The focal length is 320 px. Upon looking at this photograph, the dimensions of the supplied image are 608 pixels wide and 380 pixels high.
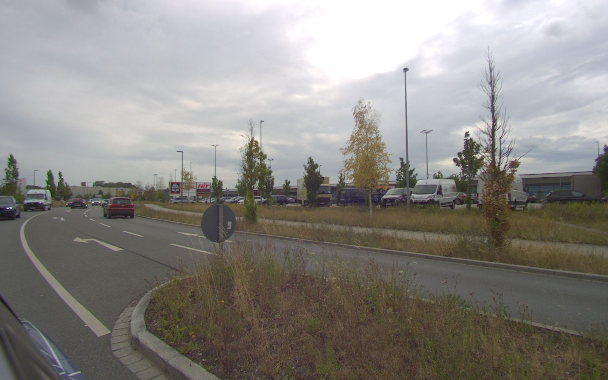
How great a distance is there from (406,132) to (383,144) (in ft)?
19.5

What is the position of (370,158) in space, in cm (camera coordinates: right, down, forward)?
(423, -173, 1868)

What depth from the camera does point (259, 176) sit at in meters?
16.2

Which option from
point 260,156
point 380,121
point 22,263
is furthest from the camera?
point 380,121

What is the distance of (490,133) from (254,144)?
35.1 feet

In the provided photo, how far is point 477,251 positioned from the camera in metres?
8.09

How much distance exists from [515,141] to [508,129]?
53cm

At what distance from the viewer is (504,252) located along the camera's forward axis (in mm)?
8308

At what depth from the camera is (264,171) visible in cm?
1605

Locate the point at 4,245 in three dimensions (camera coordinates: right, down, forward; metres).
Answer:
(-9.32, 1.75, 9.99)

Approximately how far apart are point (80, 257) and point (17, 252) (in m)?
2.60

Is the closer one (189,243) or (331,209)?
(189,243)

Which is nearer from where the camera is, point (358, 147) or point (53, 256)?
point (53, 256)

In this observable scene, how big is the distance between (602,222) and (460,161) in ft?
22.5

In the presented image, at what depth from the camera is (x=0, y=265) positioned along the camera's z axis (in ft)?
22.8

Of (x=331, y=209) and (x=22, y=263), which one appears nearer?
(x=22, y=263)

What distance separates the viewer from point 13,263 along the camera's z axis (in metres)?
7.13

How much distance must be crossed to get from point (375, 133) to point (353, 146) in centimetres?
148

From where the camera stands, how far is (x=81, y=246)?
9726 mm

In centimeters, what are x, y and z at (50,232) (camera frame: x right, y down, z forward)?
(-1124, 191, 1426)

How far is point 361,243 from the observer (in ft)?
33.4

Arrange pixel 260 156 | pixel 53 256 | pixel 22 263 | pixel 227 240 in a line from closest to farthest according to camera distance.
pixel 22 263, pixel 53 256, pixel 227 240, pixel 260 156

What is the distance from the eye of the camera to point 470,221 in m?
16.6
